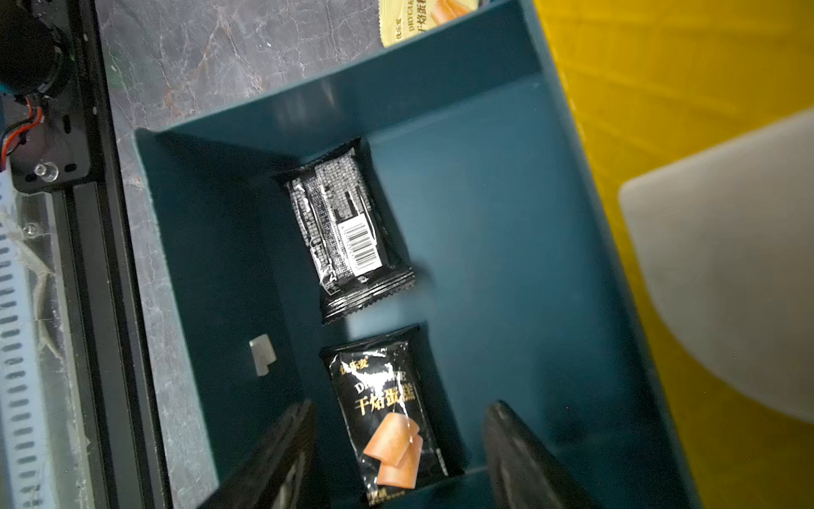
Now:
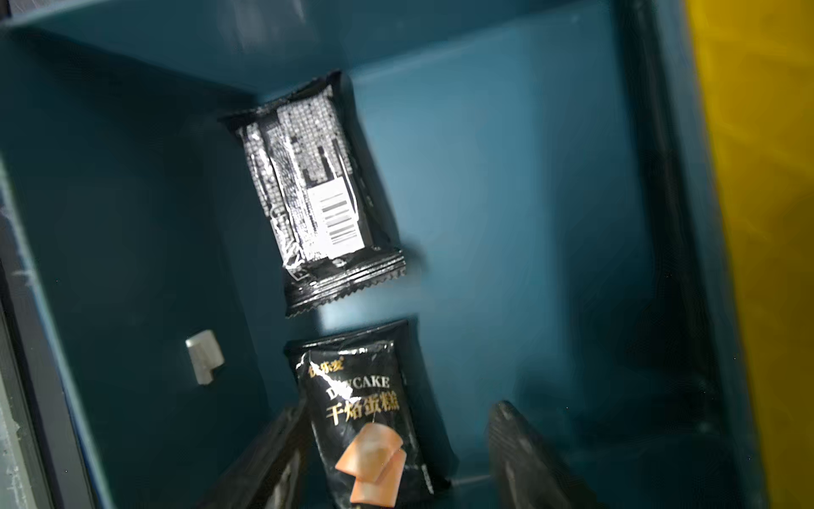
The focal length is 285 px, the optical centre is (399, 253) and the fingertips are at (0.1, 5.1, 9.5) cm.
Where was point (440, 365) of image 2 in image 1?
[448, 362]
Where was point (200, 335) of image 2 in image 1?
[259, 337]
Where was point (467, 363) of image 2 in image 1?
[471, 360]
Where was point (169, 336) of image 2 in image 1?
[238, 338]
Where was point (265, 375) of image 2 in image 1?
[302, 375]
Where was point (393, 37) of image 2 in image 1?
[399, 111]
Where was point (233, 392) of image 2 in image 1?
[281, 387]
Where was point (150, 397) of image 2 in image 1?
[228, 379]
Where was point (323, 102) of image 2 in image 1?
[348, 160]
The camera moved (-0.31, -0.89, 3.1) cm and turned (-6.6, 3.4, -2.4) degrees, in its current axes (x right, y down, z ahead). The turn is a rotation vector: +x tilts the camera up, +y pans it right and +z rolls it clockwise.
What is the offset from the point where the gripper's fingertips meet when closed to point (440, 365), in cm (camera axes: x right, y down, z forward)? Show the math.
In image 1: (448, 362)
Lens distortion: small
With the camera's turn undone = (448, 362) rotated by (6.6, -3.4, 2.4) degrees = (426, 327)
Disparity in y = 327 − 365 = -38 px
Pixels from centre = 327 − 253 = 74 px
Depth = (focal length × move down − pixels from centre × move ahead) / disparity = (285 × (-0.89) − 74 × 3.1) / (-38) = (-253.65 − 229.4) / (-38) = -483.05 / (-38) = 12.7 cm
Right of the camera ≈ 1.9 cm
Down from the camera ≈ 4.7 cm
Offset = (right, down, depth) − fingertips = (1.9, 4.7, 12.7) − (0.1, 5.1, 9.5) = (1.8, -0.4, 3.2) cm
Between the fingers? no
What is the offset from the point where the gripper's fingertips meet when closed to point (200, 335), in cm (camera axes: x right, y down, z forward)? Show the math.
In image 1: (259, 337)
Lens distortion: small
With the camera's turn undone = (259, 337) rotated by (6.6, -3.4, 2.4) degrees = (239, 298)
Disparity in x = 239 − 200 = 39 px
Pixels from centre = 239 − 399 = -160 px
Depth = (focal length × move right − pixels from centre × move ahead) / disparity = (285 × (-0.31) − (-160) × 3.1) / 39 = (-88.35 − (-496)) / 39 = 407.65 / 39 = 10.5 cm
Right of the camera ≈ -7.3 cm
Down from the camera ≈ 2.8 cm
Offset = (right, down, depth) − fingertips = (-7.3, 2.8, 10.5) − (0.1, 5.1, 9.5) = (-7.4, -2.3, 1.0) cm
Between the fingers? no
